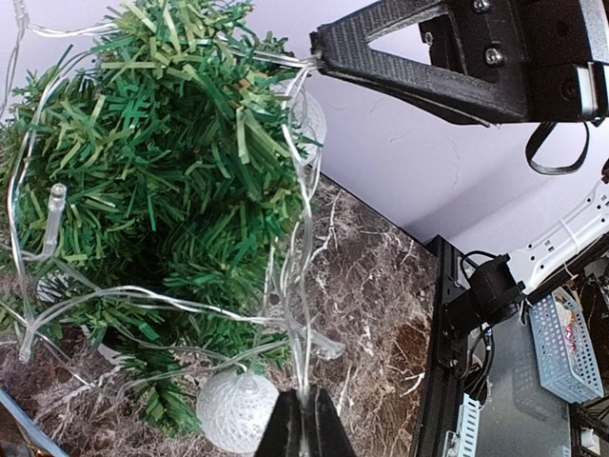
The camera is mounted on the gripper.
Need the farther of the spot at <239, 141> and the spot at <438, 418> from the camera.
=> spot at <438, 418>
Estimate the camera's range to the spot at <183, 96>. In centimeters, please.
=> 8.8
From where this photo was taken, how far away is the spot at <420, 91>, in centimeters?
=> 10.1
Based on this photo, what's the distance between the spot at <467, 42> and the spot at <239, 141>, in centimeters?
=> 9.5
